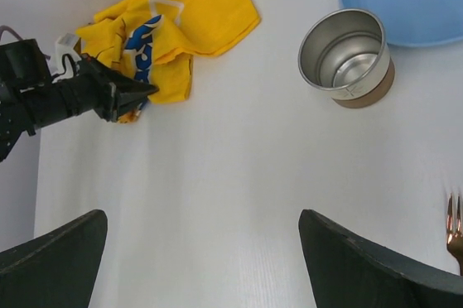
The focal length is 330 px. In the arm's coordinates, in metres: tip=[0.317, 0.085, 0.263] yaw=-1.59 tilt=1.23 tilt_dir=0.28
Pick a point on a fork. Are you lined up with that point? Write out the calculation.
Fork: at (460, 237)
Going straight down, the gripper lands at: (355, 234)
Gap right in the image ≈ 0.088 m
Gap up in the image ≈ -0.005 m
Image right, in the arm's axes = (cos(yaw), sin(yaw)) = (cos(-1.59), sin(-1.59)) = (-0.019, -1.000)
Image up, in the arm's axes = (-sin(yaw), cos(yaw)) = (1.000, -0.019)
Move = gap right × image right + gap up × image up = 0.088 × (-0.019, -1.000) + (-0.005) × (1.000, -0.019) = (-0.007, -0.088) m
New position = tip + move = (0.317, 0.085) + (-0.007, -0.088) = (0.310, -0.003) m
Distance to move = √((-0.007)² + (-0.088)²) = 0.088 m
Lined up (within 0.02 m)? 0.088 ≥ 0.02, so no
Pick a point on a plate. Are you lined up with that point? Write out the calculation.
Plate: at (424, 5)
Going straight down, the gripper lands at: (355, 234)
Gap right in the image ≈ 0.094 m
Gap up in the image ≈ 0.223 m
Image right, in the arm's axes = (cos(yaw), sin(yaw)) = (cos(-1.59), sin(-1.59)) = (-0.019, -1.000)
Image up, in the arm's axes = (-sin(yaw), cos(yaw)) = (1.000, -0.019)
Move = gap right × image right + gap up × image up = 0.094 × (-0.019, -1.000) + 0.223 × (1.000, -0.019) = (0.221, -0.098) m
New position = tip + move = (0.317, 0.085) + (0.221, -0.098) = (0.538, -0.013) m
Distance to move = √(0.221² + (-0.098)²) = 0.242 m
Lined up (within 0.02 m)? 0.242 ≥ 0.02, so no
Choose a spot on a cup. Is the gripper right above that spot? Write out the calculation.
Cup: at (345, 62)
Going straight down, the gripper lands at: (355, 234)
Gap right in the image ≈ 0.014 m (measured in the arm's xy plane; from this camera angle, the point appears left of the landing spot)
Gap up in the image ≈ 0.186 m
Image right, in the arm's axes = (cos(yaw), sin(yaw)) = (cos(-1.59), sin(-1.59)) = (-0.019, -1.000)
Image up, in the arm's axes = (-sin(yaw), cos(yaw)) = (1.000, -0.019)
Move = gap right × image right + gap up × image up = 0.014 × (-0.019, -1.000) + 0.186 × (1.000, -0.019) = (0.186, -0.018) m
New position = tip + move = (0.317, 0.085) + (0.186, -0.018) = (0.503, 0.067) m
Distance to move = √(0.186² + (-0.018)²) = 0.187 m
Lined up (within 0.02 m)? 0.187 ≥ 0.02, so no
